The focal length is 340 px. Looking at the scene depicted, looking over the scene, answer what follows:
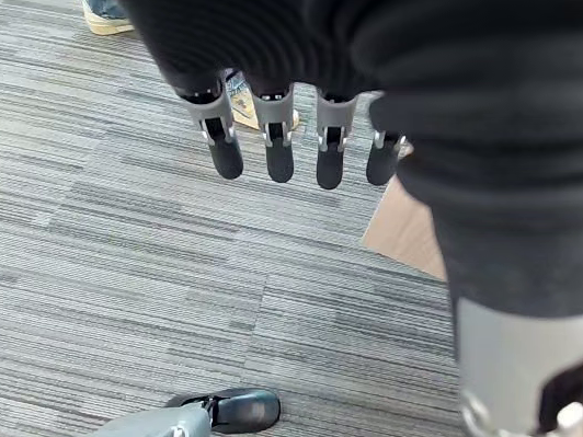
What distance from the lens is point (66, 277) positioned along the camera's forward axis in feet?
2.028

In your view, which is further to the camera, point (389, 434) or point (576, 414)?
point (389, 434)

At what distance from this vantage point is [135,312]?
0.592 metres

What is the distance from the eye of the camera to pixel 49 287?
23.86 inches

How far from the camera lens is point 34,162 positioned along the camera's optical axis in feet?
2.463

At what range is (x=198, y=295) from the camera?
0.615 meters

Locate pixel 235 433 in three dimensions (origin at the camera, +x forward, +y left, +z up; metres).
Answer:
(0.489, 0.085, -0.325)

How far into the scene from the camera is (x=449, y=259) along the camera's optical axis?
0.072 meters

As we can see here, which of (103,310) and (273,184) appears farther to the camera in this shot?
(273,184)

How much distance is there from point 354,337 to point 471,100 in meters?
0.588

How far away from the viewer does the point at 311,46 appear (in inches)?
3.12

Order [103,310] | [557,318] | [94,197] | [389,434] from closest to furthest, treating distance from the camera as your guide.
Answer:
[557,318] → [389,434] → [103,310] → [94,197]

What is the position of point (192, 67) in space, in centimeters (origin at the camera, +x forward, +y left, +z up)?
(9.2, 2.5, 3.8)

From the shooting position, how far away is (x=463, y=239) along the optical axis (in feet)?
0.214

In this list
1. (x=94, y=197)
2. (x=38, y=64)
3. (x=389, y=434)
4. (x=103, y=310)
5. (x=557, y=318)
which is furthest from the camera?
(x=38, y=64)

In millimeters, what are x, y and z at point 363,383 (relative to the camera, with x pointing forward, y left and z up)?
(546, -120, -276)

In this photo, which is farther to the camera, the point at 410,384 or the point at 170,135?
the point at 170,135

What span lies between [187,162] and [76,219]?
0.251m

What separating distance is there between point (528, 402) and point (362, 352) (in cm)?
54.5

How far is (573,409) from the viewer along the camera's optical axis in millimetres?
69

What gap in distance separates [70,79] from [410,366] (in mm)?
1012

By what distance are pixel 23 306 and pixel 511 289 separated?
29.15 inches

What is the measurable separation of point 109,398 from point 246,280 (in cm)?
28.8
